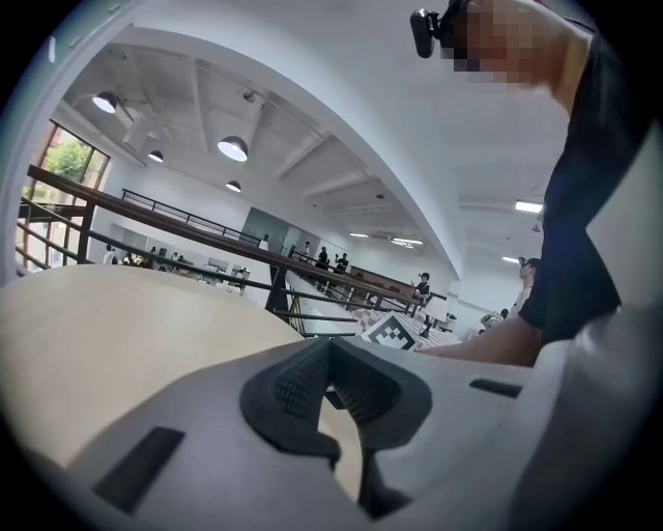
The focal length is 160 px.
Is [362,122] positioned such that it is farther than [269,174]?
No

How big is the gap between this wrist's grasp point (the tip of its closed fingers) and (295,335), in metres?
0.552

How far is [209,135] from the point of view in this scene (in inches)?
134.12

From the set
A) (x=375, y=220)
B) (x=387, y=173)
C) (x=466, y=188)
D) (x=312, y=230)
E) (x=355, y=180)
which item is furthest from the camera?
(x=312, y=230)

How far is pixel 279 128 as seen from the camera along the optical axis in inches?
126.49

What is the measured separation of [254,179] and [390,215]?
5.690 m

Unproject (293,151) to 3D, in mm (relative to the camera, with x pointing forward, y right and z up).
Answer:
(4152, -1113, 3375)

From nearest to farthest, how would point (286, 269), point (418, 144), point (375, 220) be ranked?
point (286, 269) → point (418, 144) → point (375, 220)

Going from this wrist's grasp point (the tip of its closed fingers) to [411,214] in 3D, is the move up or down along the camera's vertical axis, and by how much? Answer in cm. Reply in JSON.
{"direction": "up", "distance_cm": 77.8}

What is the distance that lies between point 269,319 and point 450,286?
20.666 feet

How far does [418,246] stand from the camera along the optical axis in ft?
19.479

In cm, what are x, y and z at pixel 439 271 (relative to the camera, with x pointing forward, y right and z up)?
(517.9, 411.2, -33.9)

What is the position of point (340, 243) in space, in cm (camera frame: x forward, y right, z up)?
(806.7, 52.7, 99.0)

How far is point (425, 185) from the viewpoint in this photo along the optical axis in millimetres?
1988

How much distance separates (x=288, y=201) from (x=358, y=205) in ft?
10.521

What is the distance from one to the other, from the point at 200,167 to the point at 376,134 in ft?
22.208

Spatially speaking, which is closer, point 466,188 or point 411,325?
point 411,325

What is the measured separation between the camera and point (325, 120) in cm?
107.3

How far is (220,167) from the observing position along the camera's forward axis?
4835mm

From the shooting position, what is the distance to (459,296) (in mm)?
4561

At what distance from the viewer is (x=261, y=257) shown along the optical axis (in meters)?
0.972

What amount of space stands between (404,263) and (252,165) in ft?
24.516

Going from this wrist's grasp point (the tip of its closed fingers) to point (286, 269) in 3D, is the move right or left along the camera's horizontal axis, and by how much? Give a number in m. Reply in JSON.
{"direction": "left", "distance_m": 0.316}

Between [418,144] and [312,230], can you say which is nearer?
[418,144]

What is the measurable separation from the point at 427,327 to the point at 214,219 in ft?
24.700

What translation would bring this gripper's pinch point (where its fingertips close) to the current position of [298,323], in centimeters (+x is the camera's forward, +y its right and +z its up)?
(520.7, -112.2, -211.9)

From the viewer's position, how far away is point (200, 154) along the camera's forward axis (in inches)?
166.00
